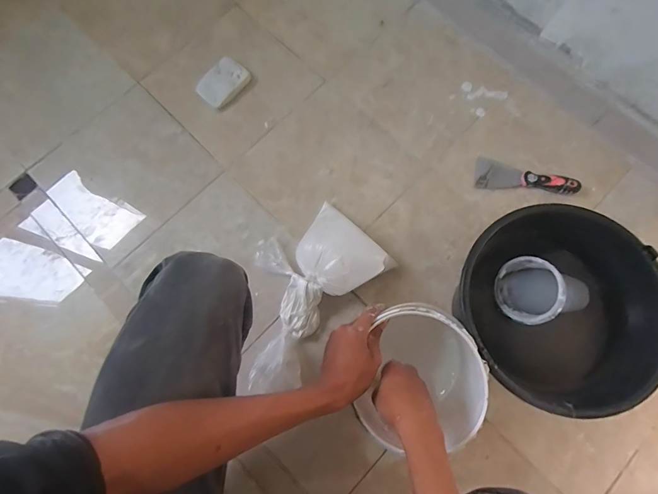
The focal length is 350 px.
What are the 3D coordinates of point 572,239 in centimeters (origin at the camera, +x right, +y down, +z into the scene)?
(36.6, -1.2, 53.2)

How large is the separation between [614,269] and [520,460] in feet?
1.14

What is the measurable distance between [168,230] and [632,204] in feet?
3.01

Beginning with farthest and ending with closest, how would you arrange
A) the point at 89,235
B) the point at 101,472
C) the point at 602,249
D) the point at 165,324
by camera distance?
the point at 89,235
the point at 602,249
the point at 165,324
the point at 101,472

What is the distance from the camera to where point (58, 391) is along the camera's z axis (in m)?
0.63

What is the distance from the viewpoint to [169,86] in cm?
74.7

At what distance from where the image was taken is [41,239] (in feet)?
2.28

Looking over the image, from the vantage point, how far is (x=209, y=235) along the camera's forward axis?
2.243 feet

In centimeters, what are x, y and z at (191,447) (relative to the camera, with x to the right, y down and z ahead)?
(-12.2, 17.7, 31.4)

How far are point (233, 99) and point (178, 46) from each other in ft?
0.55

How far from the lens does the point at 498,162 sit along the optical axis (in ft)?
2.37

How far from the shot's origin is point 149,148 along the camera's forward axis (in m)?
0.71

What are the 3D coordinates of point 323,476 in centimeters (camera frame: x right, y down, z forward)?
(-1.0, 39.3, 60.5)

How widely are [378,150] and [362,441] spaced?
1.811ft

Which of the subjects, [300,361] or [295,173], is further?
[295,173]

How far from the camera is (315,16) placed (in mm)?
807

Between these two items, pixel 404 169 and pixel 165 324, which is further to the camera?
pixel 404 169

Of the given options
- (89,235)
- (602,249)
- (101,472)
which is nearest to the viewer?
(101,472)

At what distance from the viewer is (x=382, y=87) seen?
0.75 metres

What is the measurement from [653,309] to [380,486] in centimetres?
48.6

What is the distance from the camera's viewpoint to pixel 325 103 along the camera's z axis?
746mm

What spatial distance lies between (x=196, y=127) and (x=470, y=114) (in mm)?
577

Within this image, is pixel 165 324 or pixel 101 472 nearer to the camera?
pixel 101 472
